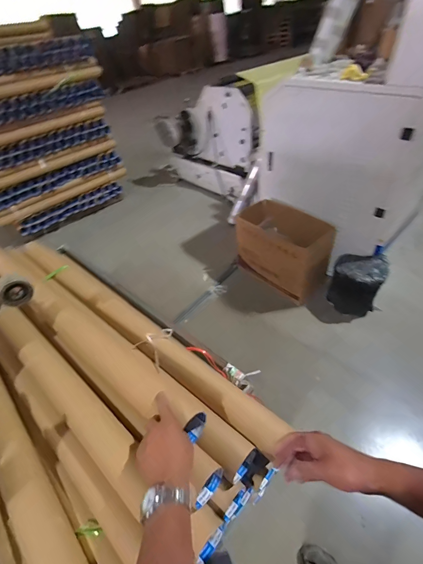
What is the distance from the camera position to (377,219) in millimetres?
1610

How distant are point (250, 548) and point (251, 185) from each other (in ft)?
7.173

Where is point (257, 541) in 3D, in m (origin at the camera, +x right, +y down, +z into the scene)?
(0.185, 1.035, 1.159)

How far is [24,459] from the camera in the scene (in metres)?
0.669

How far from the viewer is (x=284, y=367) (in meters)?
1.569

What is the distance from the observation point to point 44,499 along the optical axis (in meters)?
0.610

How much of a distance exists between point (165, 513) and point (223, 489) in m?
0.231

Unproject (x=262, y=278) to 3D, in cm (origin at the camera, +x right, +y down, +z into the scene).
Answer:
(33.5, -2.4, 192.0)

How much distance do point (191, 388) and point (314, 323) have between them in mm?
1192

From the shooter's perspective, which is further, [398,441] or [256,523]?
[398,441]

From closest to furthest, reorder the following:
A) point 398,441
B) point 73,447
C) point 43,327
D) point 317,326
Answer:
point 73,447 < point 43,327 < point 398,441 < point 317,326

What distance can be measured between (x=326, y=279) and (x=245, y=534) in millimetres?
1485

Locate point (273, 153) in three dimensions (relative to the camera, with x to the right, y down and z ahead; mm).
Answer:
(397, -823, 1861)

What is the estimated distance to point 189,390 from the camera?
0.709 metres

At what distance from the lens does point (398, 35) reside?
3.954 feet

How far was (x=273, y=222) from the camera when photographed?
2.004 m

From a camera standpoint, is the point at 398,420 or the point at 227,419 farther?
the point at 398,420

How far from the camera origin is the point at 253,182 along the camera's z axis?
2315 mm

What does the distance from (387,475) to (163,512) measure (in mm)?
305

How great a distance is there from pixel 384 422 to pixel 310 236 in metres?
1.101

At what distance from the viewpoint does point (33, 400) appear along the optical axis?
735 mm

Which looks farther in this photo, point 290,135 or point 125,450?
point 290,135

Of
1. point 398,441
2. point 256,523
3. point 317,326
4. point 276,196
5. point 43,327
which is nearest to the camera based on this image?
point 43,327
